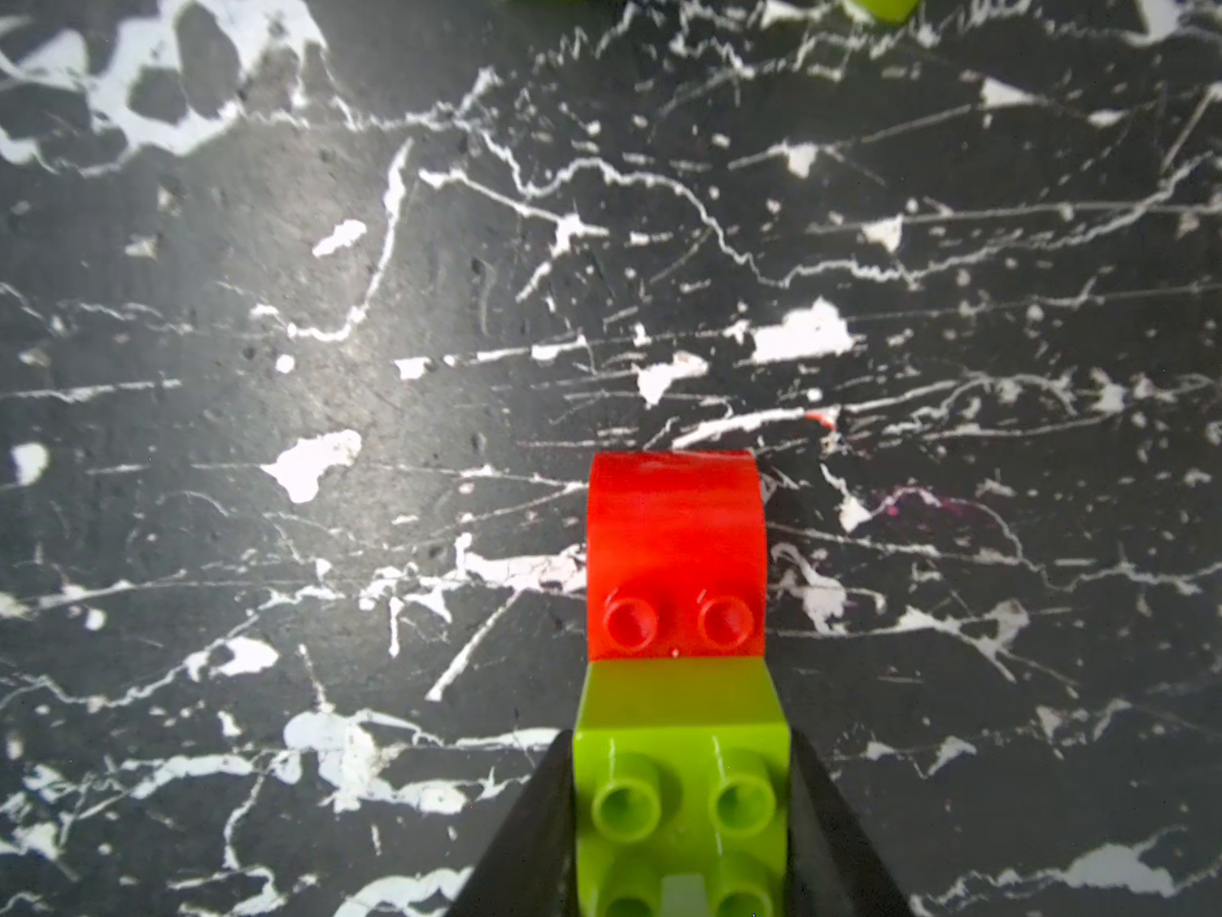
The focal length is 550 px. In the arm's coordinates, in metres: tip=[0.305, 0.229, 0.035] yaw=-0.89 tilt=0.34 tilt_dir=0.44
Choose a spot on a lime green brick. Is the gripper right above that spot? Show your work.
Lime green brick: pixel (679, 796)
Where the gripper would land: (684, 760)
Offset right in the image ≈ -0.002 m
Offset up in the image ≈ 0.007 m (measured in the arm's xy plane; from this camera angle, the point appears below the landing spot)
Image right, in the arm's axes = (cos(yaw), sin(yaw)) = (cos(-0.89), sin(-0.89)) = (0.629, -0.777)
Image up, in the arm's axes = (-sin(yaw), cos(yaw)) = (0.777, 0.629)
Move = offset right × image right + offset up × image up = -0.002 × (0.629, -0.777) + 0.007 × (0.777, 0.629) = (0.004, 0.006) m
Goal = tip + move = (0.305, 0.229) + (0.004, 0.006) = (0.309, 0.235) m
Distance to move = √(0.004² + 0.006²) = 0.007 m
Lined up (within 0.02 m)? 0.007 < 0.02, so yes
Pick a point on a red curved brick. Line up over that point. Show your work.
Red curved brick: pixel (674, 544)
Where the gripper would land: (684, 760)
Offset right in the image ≈ -0.002 m
Offset up in the image ≈ 0.035 m
Image right, in the arm's axes = (cos(yaw), sin(yaw)) = (cos(-0.89), sin(-0.89)) = (0.629, -0.777)
Image up, in the arm's axes = (-sin(yaw), cos(yaw)) = (0.777, 0.629)
Move = offset right × image right + offset up × image up = -0.002 × (0.629, -0.777) + 0.035 × (0.777, 0.629) = (0.026, 0.024) m
Goal = tip + move = (0.305, 0.229) + (0.026, 0.024) = (0.331, 0.253) m
Distance to move = √(0.026² + 0.024²) = 0.035 m
Lined up before the move (within 0.02 m)? 0.035 ≥ 0.02, so no
